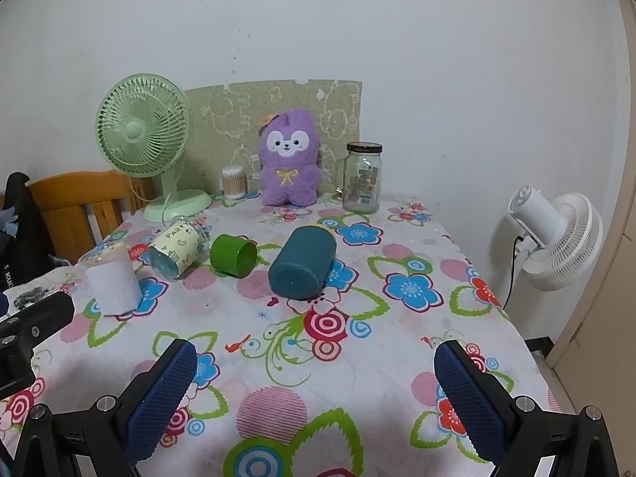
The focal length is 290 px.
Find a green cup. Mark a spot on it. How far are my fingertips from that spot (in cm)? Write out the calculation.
Where the fingertips would meet: at (317, 339), depth ≈ 12.9 cm
Green cup: at (233, 255), depth ≈ 35.7 cm
Ahead = object depth − fingertip depth = 35.7 − 12.9 = 22.8 cm
Right of the fingertips ≈ -10.6 cm
Down from the fingertips ≈ -4.3 cm
Distance = √(ahead² + right² + down²) = √(22.8² + (-10.6)² + (-4.3)²) = 25.5 cm
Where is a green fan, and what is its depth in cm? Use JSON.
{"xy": [144, 113], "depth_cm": 41.0}
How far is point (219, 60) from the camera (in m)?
0.53
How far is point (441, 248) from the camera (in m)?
0.45
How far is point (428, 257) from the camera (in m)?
0.43
